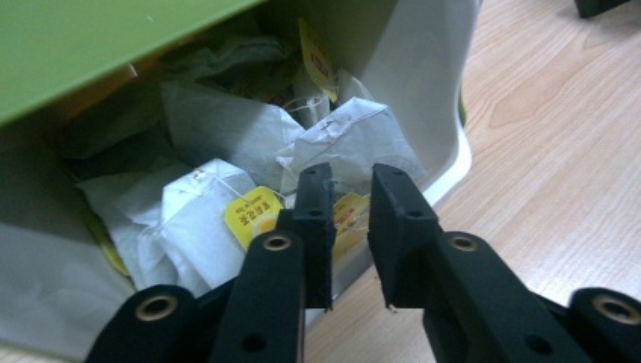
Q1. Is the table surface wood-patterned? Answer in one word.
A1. Yes

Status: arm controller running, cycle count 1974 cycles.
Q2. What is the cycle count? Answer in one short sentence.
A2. The cycle count is 1974 cycles.

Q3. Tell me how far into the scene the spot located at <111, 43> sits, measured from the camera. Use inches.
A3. approx. 2.6 inches

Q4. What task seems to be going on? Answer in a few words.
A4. Picking a tea bag from a container.

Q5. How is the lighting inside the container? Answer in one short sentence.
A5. The inside of the container is partly in shadow, especially toward the back.

